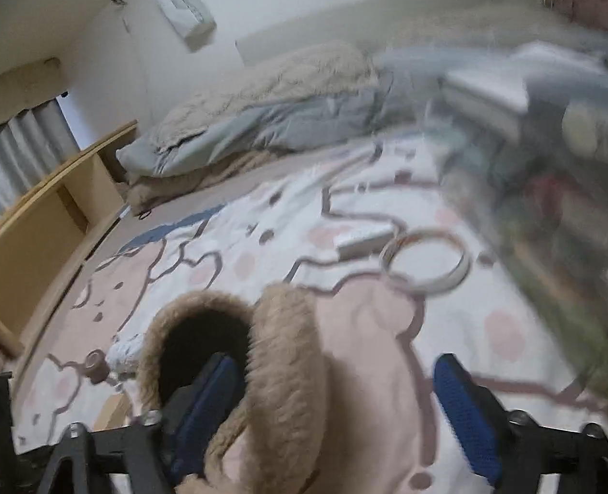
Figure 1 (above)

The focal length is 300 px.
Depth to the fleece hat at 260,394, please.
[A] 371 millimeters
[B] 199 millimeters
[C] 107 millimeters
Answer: C
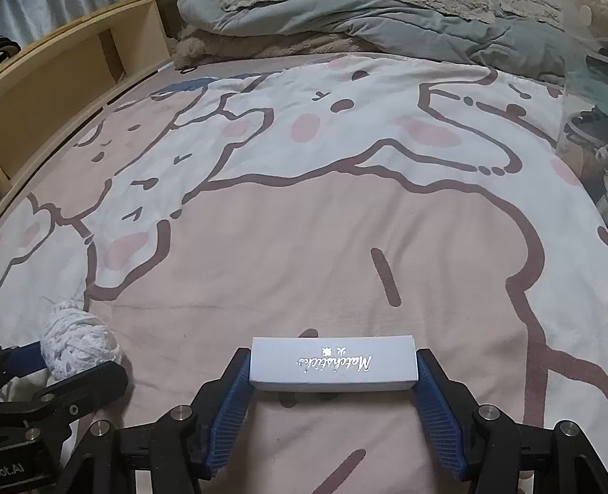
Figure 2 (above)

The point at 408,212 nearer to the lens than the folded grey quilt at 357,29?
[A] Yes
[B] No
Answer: A
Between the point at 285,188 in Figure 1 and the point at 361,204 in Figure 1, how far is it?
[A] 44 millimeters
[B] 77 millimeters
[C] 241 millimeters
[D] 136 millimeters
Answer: D
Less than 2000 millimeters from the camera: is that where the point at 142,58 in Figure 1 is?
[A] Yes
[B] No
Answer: A
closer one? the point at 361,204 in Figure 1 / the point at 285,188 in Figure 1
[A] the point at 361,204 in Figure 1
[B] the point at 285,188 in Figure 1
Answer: A
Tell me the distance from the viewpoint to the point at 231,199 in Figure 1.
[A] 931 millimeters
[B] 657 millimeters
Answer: B
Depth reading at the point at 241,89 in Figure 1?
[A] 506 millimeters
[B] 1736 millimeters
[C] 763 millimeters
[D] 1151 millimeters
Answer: C
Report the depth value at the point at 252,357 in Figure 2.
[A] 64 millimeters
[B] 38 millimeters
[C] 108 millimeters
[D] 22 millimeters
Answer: C
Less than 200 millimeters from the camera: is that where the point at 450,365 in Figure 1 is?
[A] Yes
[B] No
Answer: A
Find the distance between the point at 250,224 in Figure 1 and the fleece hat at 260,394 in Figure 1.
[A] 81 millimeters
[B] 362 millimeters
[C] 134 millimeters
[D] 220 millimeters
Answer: B
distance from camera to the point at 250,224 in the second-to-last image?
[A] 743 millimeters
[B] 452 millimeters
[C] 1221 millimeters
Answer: B
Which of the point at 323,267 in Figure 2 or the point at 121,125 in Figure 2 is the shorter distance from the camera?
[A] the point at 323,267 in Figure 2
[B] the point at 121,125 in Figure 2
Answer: A
